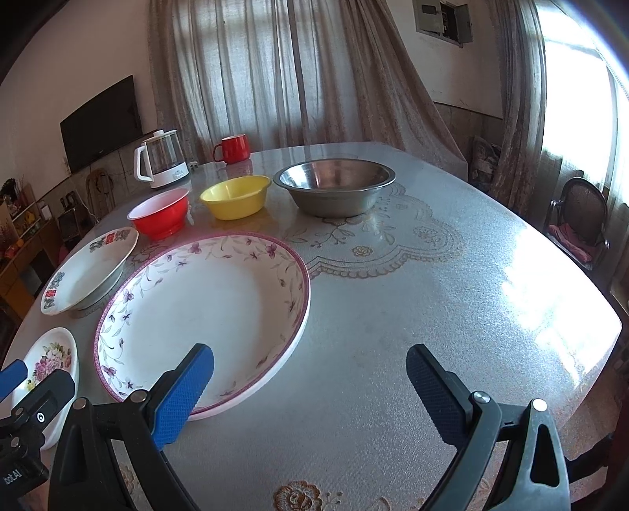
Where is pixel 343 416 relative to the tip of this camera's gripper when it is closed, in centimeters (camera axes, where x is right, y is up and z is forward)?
(2.0, -5.1, 0.1)

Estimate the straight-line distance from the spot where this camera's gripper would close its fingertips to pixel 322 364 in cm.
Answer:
4.2

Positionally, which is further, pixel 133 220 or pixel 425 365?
pixel 133 220

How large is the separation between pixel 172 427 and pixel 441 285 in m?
0.23

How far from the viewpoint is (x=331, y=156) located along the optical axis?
2.059 ft

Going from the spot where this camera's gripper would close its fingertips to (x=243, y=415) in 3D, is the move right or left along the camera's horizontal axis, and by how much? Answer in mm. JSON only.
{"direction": "left", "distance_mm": 43}

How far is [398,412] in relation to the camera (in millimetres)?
127

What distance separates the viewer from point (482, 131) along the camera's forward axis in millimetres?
1807

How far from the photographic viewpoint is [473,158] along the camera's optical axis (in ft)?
6.22

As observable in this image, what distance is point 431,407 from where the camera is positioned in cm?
7.5

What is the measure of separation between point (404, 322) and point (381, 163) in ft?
1.66

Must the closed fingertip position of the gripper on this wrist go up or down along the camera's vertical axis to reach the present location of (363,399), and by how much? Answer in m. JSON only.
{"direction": "down", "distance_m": 0.043}

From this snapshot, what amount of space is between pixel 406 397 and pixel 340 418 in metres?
0.04

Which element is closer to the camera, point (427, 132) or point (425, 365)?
point (425, 365)

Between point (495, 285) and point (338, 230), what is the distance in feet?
0.65

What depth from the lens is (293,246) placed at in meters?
0.28

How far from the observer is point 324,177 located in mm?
370

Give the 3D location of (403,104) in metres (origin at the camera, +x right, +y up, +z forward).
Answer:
(0.715, 1.284, 1.386)

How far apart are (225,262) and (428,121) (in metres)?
2.02

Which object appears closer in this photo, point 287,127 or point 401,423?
point 401,423

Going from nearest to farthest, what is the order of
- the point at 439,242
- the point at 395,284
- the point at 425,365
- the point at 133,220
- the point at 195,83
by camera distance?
the point at 425,365, the point at 395,284, the point at 439,242, the point at 133,220, the point at 195,83

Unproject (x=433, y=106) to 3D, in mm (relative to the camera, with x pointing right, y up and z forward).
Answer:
(988, 1324, 1365)

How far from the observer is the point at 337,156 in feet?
2.07

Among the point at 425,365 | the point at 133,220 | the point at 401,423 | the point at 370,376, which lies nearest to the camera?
the point at 425,365

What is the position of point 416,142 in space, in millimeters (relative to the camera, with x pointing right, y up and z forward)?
(816, 997, 1501)

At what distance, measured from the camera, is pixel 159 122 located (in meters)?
1.36

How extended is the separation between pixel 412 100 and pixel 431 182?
62.98 inches
